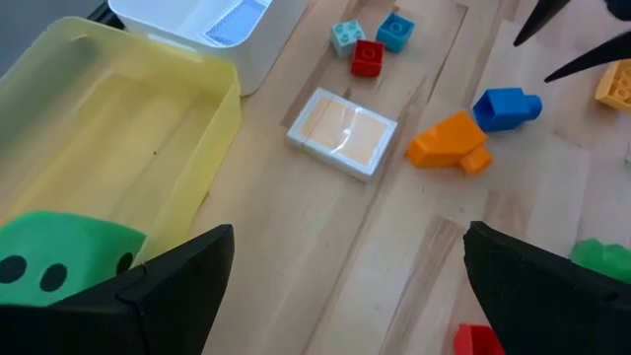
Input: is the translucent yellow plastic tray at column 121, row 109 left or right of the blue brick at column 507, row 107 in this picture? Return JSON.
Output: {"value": "left"}
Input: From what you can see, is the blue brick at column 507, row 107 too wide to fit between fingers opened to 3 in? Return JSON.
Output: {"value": false}
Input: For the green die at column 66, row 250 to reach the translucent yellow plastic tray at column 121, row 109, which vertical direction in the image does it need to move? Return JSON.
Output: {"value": "up"}
